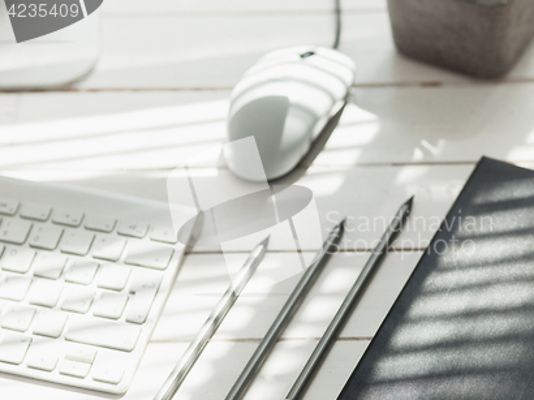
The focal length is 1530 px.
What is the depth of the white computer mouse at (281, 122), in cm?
105.5
